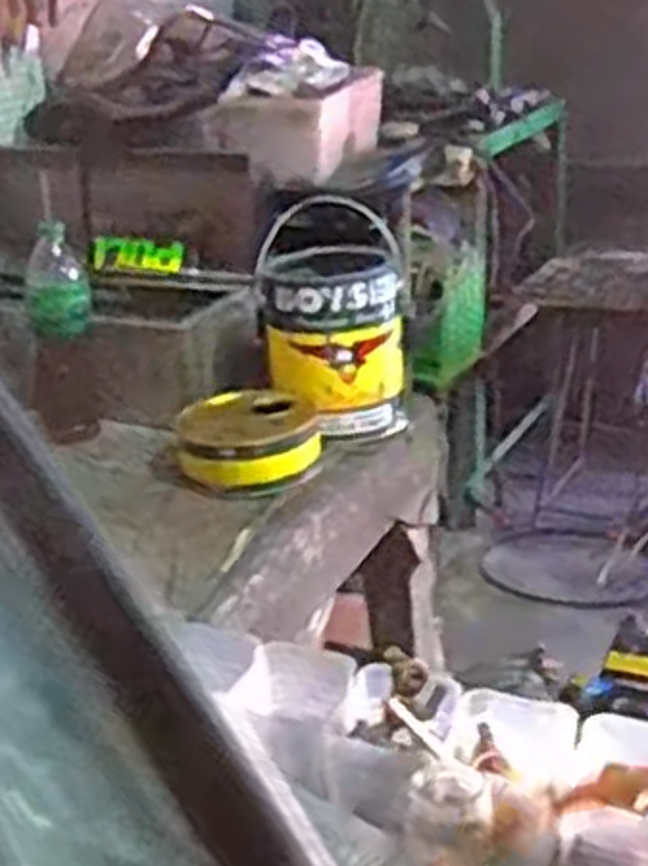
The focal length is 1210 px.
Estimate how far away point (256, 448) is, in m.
1.372
